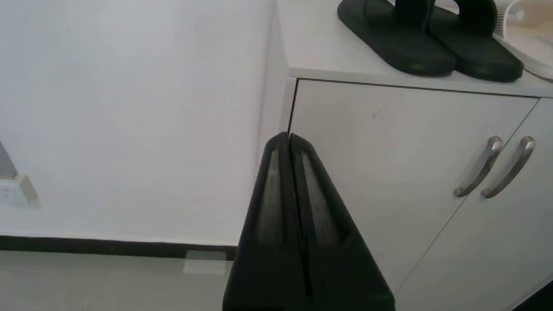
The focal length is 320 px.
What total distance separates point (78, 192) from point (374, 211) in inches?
24.70

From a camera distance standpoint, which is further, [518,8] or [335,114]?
[518,8]

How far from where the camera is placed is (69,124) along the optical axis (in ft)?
1.89

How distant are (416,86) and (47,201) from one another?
77.9 centimetres

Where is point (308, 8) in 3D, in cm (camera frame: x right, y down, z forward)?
(3.8, -18.3, 40.2)

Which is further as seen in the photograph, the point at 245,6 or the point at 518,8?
the point at 245,6

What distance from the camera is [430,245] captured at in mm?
445

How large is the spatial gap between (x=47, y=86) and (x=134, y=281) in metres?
0.51

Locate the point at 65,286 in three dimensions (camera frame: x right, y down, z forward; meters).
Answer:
(-0.516, 0.320, 0.748)

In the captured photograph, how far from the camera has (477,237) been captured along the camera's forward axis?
44.0 centimetres

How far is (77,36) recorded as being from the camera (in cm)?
48.4

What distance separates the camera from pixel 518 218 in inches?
16.61

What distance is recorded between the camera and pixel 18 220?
725mm

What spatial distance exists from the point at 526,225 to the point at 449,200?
0.14 m

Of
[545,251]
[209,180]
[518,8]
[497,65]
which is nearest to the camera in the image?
[497,65]

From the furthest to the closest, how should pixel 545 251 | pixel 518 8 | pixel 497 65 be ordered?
pixel 545 251 > pixel 518 8 > pixel 497 65

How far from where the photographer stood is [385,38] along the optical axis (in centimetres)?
30.1

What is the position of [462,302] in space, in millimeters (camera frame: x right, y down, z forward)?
(328, 259, 573)

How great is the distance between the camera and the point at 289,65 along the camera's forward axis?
10.23 inches

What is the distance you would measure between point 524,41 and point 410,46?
0.503 feet

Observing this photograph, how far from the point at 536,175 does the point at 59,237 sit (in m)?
0.94

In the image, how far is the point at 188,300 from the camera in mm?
775

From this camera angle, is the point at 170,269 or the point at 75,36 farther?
the point at 170,269
